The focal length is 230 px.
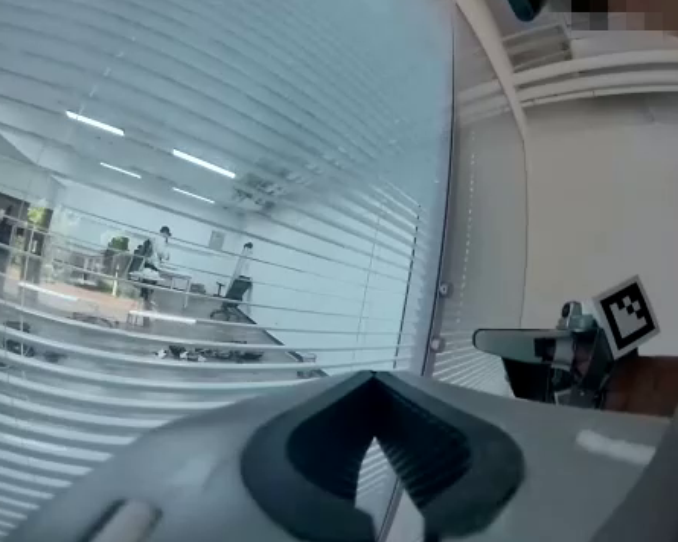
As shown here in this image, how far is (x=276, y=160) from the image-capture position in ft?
0.760

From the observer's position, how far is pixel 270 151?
8.86 inches

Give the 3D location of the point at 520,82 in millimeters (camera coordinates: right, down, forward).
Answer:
(1394, -1498, 1136)

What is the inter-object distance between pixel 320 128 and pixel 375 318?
10.73 inches

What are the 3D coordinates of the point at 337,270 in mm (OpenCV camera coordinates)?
(-2, -1, 292)

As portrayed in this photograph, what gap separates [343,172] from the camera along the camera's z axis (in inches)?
11.28

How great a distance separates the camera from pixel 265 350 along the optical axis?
0.242 metres

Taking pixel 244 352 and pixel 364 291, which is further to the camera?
pixel 364 291

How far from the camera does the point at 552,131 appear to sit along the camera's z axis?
4.139 ft

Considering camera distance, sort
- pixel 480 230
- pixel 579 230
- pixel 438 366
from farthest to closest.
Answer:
pixel 579 230 → pixel 480 230 → pixel 438 366

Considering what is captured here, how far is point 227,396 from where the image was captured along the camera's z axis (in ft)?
0.705

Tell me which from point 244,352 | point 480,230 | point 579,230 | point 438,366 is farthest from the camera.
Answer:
point 579,230

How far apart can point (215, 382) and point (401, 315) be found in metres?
0.283

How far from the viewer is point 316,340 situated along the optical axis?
0.276m

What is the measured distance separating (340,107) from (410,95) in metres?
0.210

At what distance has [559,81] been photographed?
97.0cm

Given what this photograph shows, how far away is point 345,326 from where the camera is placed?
0.302 m

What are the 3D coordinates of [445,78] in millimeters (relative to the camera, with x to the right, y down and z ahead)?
(277, -529, 464)

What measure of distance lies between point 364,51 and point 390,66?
0.231 ft

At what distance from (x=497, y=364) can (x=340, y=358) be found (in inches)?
34.56

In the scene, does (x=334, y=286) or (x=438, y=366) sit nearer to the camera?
(x=334, y=286)

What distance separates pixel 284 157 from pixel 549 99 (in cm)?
232.0

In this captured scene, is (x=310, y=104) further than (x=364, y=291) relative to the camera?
No
